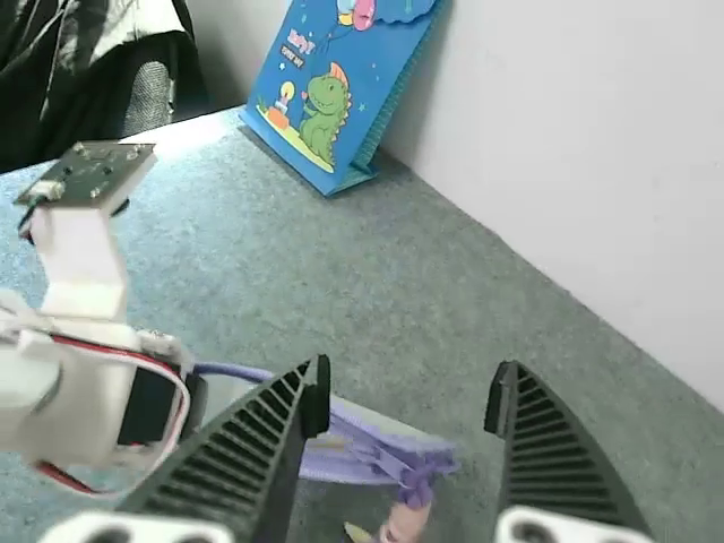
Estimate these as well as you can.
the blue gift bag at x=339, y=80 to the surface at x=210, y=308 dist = 12 in
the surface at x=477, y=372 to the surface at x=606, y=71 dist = 11 in
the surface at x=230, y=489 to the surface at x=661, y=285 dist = 19 in
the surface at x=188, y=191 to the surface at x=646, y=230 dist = 19 in
